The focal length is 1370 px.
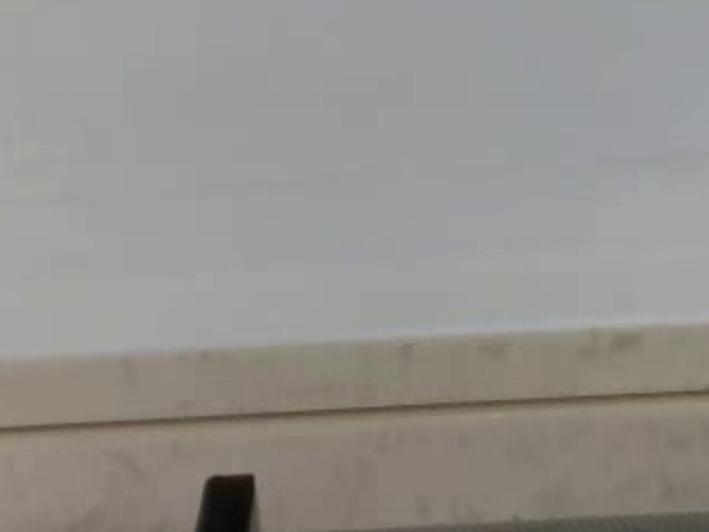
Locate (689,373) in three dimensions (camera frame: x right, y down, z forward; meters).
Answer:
(0.064, 0.021, 0.268)

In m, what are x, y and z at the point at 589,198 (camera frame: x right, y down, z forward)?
(0.051, -0.015, 0.300)

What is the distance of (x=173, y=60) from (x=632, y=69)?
0.117 metres

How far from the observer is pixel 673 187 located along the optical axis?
0.994ft

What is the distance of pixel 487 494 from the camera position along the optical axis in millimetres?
279

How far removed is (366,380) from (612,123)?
10.3 centimetres

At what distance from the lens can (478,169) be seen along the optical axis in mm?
310

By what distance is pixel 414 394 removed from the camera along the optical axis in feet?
0.871

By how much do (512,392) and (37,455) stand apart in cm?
9.3

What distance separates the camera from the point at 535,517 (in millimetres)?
283

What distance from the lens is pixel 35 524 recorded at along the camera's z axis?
272 millimetres

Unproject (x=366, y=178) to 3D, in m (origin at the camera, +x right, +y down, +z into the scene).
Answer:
(0.003, -0.020, 0.308)

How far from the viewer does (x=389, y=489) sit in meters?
0.276

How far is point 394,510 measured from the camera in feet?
0.914

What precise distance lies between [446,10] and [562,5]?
0.032m

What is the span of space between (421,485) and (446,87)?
0.112 metres

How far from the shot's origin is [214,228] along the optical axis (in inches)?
11.44

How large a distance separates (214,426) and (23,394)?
0.037 m
